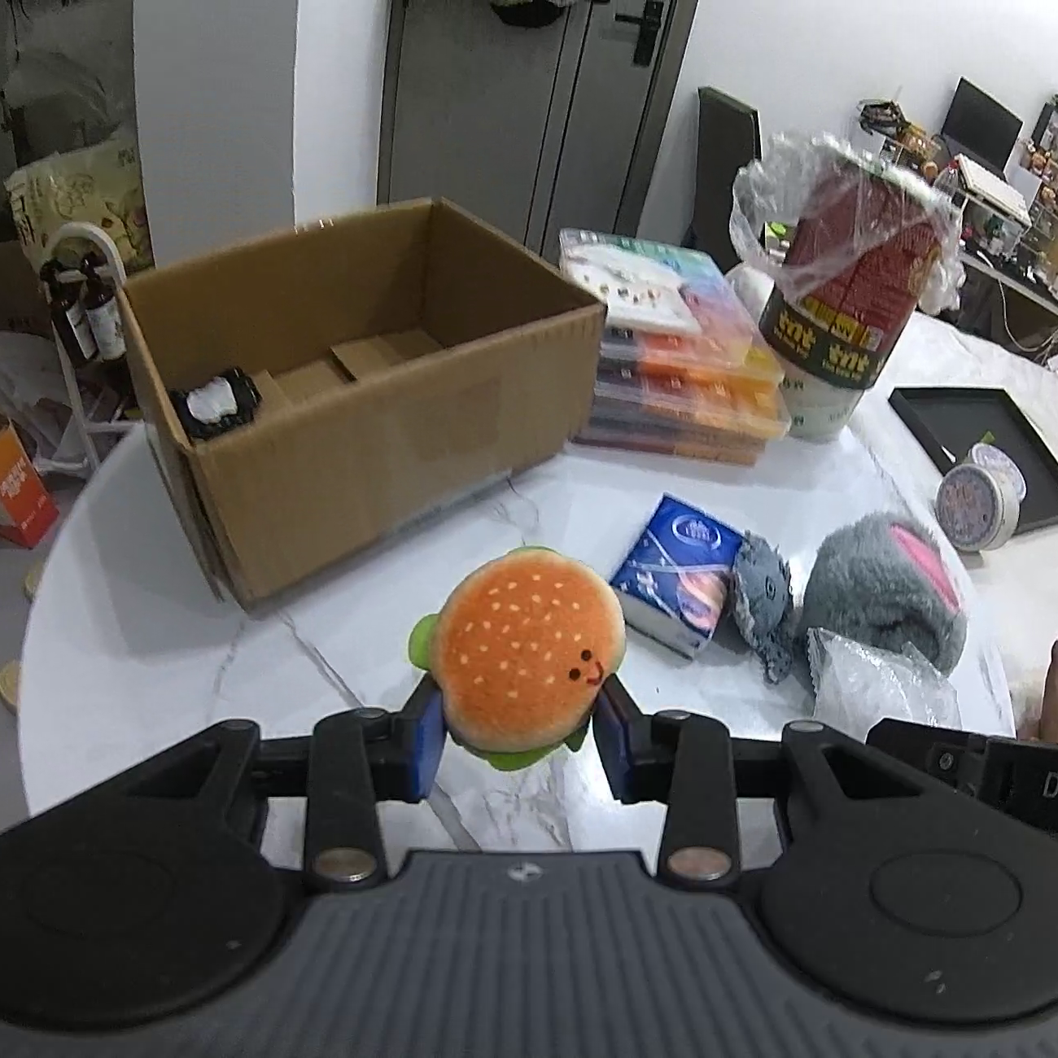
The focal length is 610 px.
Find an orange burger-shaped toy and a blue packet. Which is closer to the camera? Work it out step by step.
Orange burger-shaped toy: pixel (522, 648), depth ≈ 14.1 cm
Blue packet: pixel (671, 585), depth ≈ 27.1 cm
Depths: 14.1 < 27.1
Closer: orange burger-shaped toy
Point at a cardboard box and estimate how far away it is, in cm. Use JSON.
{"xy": [427, 409], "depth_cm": 23.5}
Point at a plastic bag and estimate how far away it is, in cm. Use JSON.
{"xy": [815, 181], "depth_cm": 29.2}
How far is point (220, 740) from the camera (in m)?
0.088
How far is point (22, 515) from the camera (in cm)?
94.1
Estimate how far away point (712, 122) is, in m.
1.261
